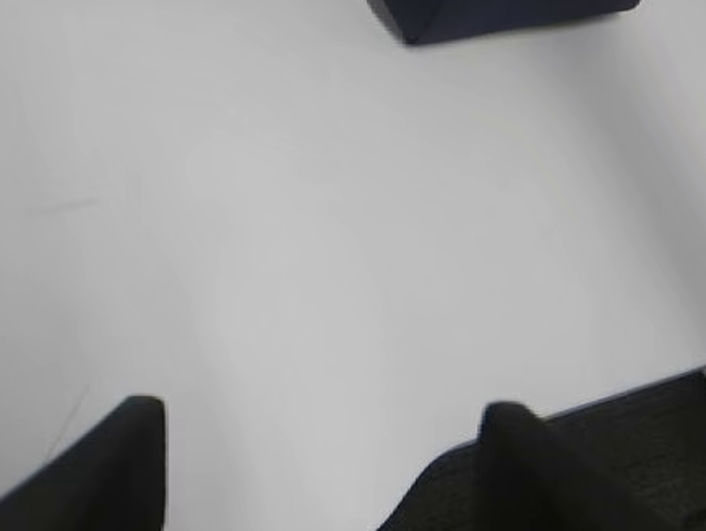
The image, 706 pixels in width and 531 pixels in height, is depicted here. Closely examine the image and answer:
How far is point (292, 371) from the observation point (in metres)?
0.354

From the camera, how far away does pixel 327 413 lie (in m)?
0.348

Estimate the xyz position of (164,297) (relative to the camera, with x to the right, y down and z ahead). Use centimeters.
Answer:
(-8.6, 1.5, 36.0)

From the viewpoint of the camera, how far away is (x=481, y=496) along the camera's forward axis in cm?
11.8

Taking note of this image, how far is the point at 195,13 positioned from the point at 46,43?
0.079 meters

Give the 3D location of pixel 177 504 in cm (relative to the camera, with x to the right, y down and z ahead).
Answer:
(-7.2, 9.7, 32.3)

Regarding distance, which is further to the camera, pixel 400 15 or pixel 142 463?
pixel 400 15

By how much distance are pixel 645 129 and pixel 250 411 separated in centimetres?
25.7

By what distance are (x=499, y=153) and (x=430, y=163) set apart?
0.037 meters

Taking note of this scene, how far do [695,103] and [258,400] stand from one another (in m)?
0.287

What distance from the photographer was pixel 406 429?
0.350 metres

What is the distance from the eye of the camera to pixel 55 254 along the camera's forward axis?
1.187ft

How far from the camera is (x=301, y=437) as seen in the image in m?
0.342

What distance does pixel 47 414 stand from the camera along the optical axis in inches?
13.02

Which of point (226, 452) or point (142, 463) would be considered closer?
point (142, 463)

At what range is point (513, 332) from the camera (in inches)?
14.80

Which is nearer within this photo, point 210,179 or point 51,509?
point 51,509
